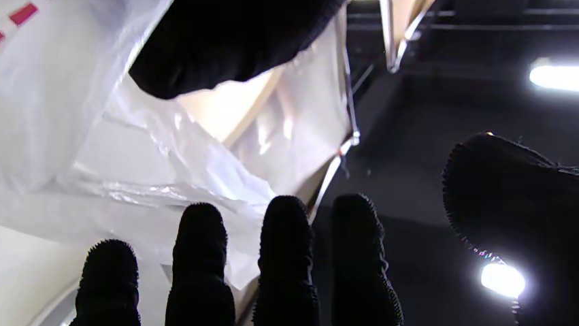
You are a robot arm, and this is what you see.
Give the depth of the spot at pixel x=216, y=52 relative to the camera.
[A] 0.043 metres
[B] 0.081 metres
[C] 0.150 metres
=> C
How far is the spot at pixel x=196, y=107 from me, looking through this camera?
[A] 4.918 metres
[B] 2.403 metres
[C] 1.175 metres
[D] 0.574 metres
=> D
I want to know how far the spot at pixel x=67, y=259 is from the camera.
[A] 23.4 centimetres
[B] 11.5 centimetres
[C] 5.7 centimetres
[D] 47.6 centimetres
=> D
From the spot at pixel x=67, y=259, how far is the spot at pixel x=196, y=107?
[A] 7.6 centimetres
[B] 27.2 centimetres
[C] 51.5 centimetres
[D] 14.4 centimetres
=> B
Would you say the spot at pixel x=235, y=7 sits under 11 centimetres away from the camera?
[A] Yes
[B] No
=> B
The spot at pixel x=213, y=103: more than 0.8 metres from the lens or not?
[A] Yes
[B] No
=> B
